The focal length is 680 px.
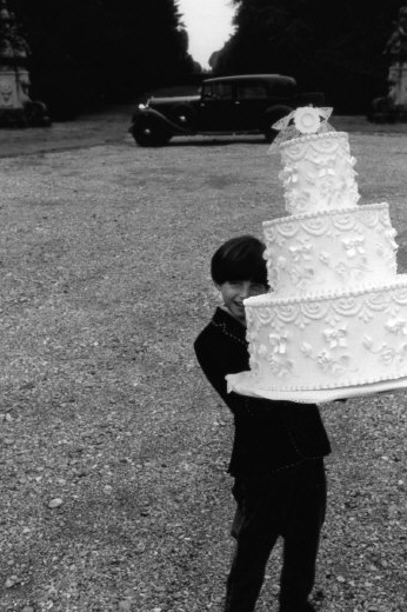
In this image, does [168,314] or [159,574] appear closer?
[159,574]

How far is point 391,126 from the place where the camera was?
20590 millimetres

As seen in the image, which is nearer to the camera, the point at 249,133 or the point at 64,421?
the point at 64,421

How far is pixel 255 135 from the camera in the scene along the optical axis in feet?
53.9

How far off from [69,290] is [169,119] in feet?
33.7

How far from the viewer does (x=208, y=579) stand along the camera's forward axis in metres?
3.46

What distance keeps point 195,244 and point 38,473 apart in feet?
14.7

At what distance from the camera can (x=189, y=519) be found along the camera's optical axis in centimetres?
392

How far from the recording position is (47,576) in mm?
3543

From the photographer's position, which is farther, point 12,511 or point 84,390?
point 84,390

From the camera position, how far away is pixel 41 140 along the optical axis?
18479 millimetres

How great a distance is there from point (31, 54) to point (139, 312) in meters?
19.2

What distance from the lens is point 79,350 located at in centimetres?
604

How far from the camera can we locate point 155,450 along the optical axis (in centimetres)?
461

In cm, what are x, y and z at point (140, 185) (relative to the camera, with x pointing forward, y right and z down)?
(1146, -106, -203)

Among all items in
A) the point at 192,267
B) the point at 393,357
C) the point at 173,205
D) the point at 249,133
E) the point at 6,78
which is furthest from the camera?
the point at 6,78

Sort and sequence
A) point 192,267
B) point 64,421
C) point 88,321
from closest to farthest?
1. point 64,421
2. point 88,321
3. point 192,267

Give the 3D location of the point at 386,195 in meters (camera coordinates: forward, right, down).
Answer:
(10.49, 2.84, -1.71)

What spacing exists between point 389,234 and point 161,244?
6.22 metres

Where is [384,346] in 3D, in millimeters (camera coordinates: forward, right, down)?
(2237, 592, 133)

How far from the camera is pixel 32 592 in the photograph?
3.44 meters

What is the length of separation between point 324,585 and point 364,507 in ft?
2.24

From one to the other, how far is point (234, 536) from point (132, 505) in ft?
5.05
